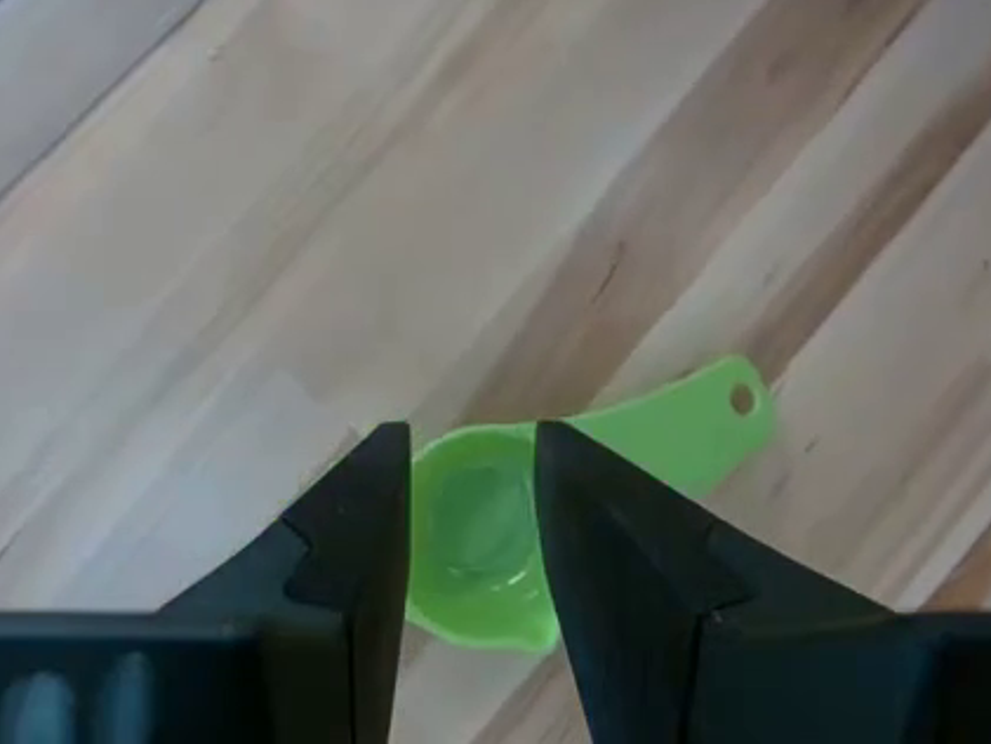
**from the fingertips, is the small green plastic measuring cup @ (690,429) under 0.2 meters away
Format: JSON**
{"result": true}

